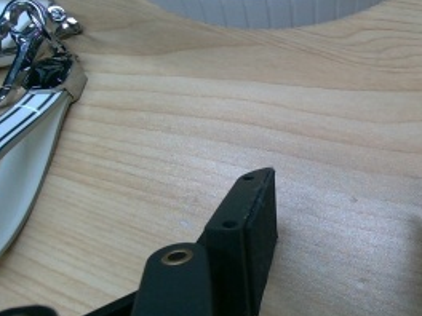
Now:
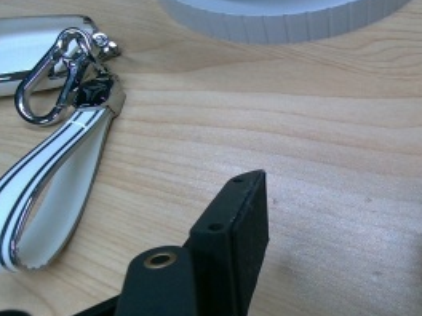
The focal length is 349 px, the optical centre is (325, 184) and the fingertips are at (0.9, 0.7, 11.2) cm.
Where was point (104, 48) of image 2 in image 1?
[62, 24]
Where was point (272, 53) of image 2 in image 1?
[252, 38]
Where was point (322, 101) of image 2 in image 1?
[305, 92]
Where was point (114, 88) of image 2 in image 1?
[73, 69]
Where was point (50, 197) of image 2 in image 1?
out of view
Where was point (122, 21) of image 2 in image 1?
out of view
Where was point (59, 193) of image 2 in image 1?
[5, 186]
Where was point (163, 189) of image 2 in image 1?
[127, 184]
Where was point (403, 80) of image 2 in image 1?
[392, 73]
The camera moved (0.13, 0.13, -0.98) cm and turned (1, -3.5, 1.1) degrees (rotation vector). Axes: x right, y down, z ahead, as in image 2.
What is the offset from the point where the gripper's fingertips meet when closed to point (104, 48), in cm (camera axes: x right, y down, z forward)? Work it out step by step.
Same point in image 1: (62, 24)
Lens distortion: small
With the camera's turn undone = (62, 24) rotated by (-1, 3.5, -1.1) degrees = (93, 42)
Parallax in x = 93 - 104 = -11 px
Pixels from centre = 93 - 325 = -232 px
Depth = (focal length × move right - pixels from centre × move ahead) / parallax = (349 × 0.13 - (-232) × (-0.98)) / (-11) = (45.37 - 227.36) / (-11) = -181.99 / (-11) = 16.5 cm
Right of the camera ≈ -10.6 cm
Down from the camera ≈ -6.5 cm
Offset = (right, down, depth) - fingertips = (-10.6, -6.5, 16.5) - (0.9, 0.7, 11.2) = (-11.5, -7.2, 5.3) cm
Between the fingers? no
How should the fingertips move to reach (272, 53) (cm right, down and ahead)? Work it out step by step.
Same point in image 1: (252, 38)
Lens distortion: small
With the camera's turn undone = (252, 38) rotated by (-1, 3.5, -1.1) degrees = (272, 48)
Parallax in y = 48 - 53 = -5 px, too small to triangulate
Depth by eye ≈ 16.7 cm
Right of the camera = (x - centre x) × depth / focal length = (272 - 325) × 16.7 / 349 = -2.5 cm
Down from the camera = (y - centre y) × depth / focal length = (53 - 184) × 16.7 / 349 = -6.3 cm
Offset = (right, down, depth) - fingertips = (-2.5, -6.3, 16.7) - (0.9, 0.7, 11.2) = (-3.4, -7.0, 5.5) cm
Between the fingers? no
